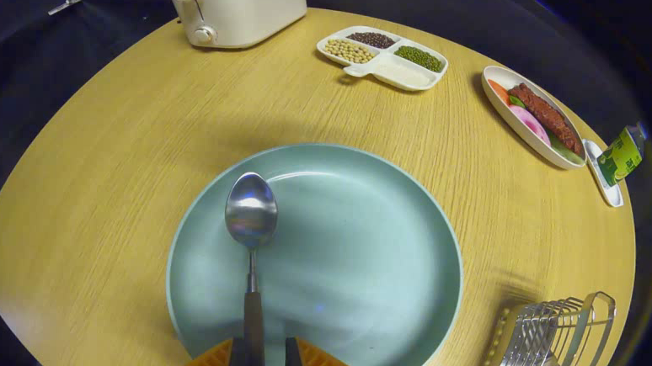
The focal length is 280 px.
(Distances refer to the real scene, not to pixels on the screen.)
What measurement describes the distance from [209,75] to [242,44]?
0.249ft

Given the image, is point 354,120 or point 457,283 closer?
point 457,283

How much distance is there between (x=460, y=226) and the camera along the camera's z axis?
0.718 ft

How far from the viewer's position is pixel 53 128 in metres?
0.266

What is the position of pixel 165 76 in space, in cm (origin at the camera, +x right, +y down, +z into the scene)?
(-20.8, -18.6, 31.6)

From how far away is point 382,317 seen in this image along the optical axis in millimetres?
167

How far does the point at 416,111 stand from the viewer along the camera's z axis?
0.292 m

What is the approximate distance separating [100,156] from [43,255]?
14.2 cm

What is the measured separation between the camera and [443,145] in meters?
0.267

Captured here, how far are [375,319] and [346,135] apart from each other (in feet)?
0.596

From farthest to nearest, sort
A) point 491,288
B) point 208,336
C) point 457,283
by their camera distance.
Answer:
1. point 491,288
2. point 457,283
3. point 208,336

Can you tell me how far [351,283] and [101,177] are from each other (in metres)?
0.265

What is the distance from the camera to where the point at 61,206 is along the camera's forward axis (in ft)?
0.631

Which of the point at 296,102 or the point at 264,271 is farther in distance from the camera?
the point at 296,102

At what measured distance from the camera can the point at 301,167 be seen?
216mm

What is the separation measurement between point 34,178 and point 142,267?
0.836 ft

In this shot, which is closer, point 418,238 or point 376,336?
point 376,336

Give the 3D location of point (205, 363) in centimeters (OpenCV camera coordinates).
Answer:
(-5.0, 9.0, 8.7)

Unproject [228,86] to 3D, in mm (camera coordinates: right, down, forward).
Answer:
(-106, -138, 298)

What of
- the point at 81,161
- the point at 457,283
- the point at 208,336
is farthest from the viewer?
the point at 81,161

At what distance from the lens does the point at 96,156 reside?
0.231 m

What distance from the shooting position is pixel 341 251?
191 millimetres

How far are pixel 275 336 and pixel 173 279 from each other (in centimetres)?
8.2
